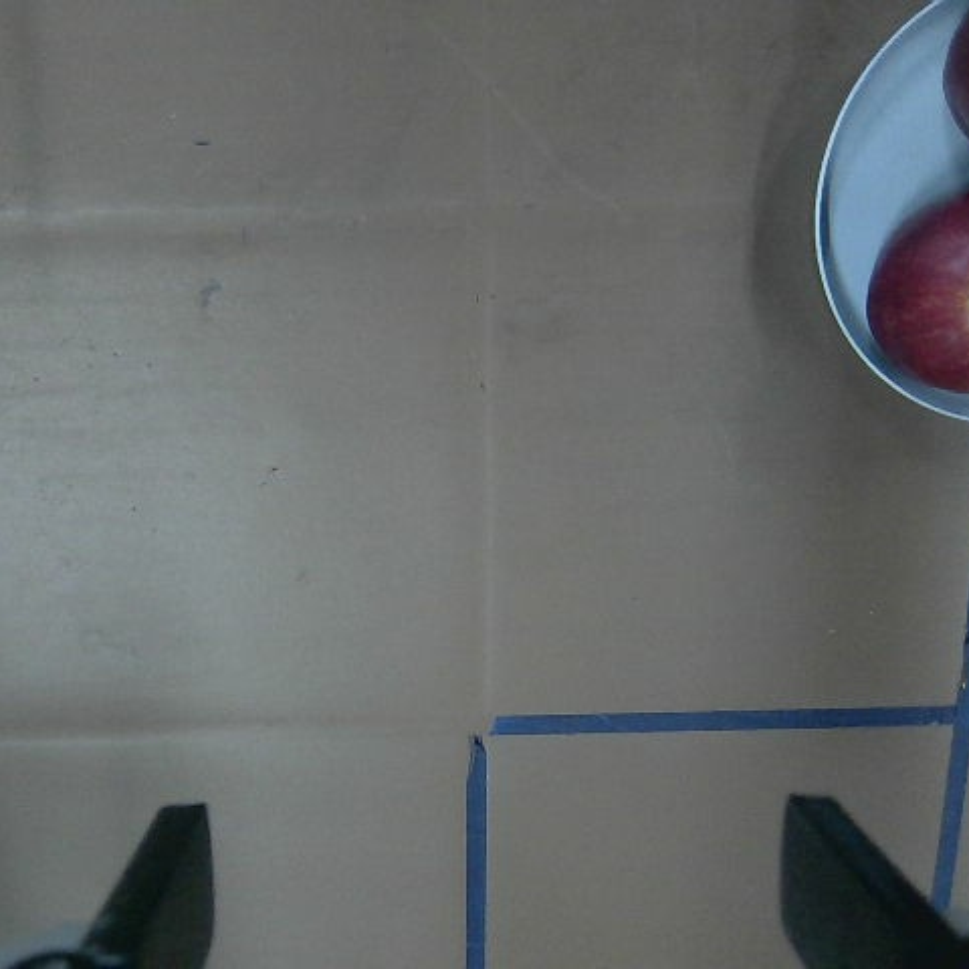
From the apple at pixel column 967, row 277, the jaws are off to the left as seen in the photo.
Best lateral move for the gripper to line up with the plate at pixel column 899, row 156: right.
